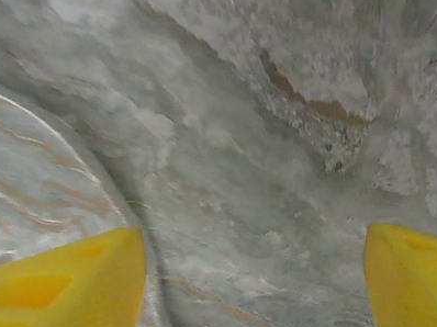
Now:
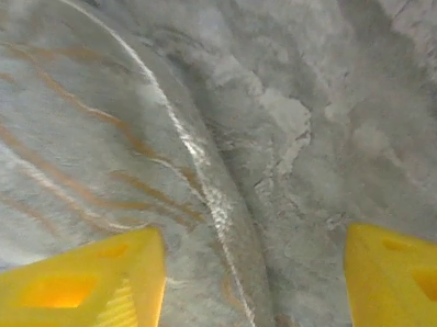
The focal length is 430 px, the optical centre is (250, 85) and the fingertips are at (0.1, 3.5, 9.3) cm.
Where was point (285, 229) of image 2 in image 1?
[170, 208]
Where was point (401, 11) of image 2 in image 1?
[222, 45]
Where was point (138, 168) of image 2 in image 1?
[61, 176]
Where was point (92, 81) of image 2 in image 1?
[22, 119]
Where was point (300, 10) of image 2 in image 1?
[154, 53]
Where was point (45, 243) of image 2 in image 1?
[2, 240]
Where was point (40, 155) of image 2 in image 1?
out of view
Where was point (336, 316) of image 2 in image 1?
[219, 273]
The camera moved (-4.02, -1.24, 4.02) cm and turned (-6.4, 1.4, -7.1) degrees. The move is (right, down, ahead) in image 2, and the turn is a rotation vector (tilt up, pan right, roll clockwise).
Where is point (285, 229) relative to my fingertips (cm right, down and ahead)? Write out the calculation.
In image 1: (170, 208)
Lens distortion: small
With the camera's turn undone = (170, 208) rotated by (6.4, -1.4, 7.1) degrees = (150, 147)
Disparity in x = 150 - 285 = -135 px
Pixels from centre = 150 - 250 = -100 px
Depth = (focal length * move right - pixels from centre * move ahead) / disparity = (430 * (-4.02) - (-100) * 4.02) / (-135) = (-1728.6 - (-402)) / (-135) = -1326.6 / (-135) = 9.8 cm
Right of the camera = (x - centre x) * depth / focal length = (285 - 250) * 9.8 / 430 = 0.8 cm
Down from the camera = (y - centre y) * depth / focal length = (229 - 85) * 9.8 / 430 = 3.3 cm
From the fingertips = (right, down, depth) - fingertips = (0.8, 3.3, 9.8) - (0.1, 3.5, 9.3) = (0.7, -0.2, 0.5) cm
Would closing now pinch that exact spot? maybe
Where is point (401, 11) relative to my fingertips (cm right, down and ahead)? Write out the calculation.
In image 1: (222, 45)
Lens distortion: small
With the camera's turn undone = (222, 45) rotated by (6.4, -1.4, 7.1) degrees = (219, -8)
Disparity in x = 219 - 401 = -182 px
Pixels from centre = 219 - 250 = -31 px
Depth = (focal length * move right - pixels from centre * move ahead) / disparity = (430 * (-4.02) - (-31) * 4.02) / (-182) = (-1728.6 - (-124.62)) / (-182) = -1603.98 / (-182) = 8.8 cm
Right of the camera = (x - centre x) * depth / focal length = (401 - 250) * 8.8 / 430 = 3.1 cm
Down from the camera = (y - centre y) * depth / focal length = (11 - 85) * 8.8 / 430 = -1.5 cm
From the fingertips = (right, down, depth) - fingertips = (3.1, -1.5, 8.8) - (0.1, 3.5, 9.3) = (3.0, -5.0, -0.5) cm
Would closing now pinch that exact spot? no
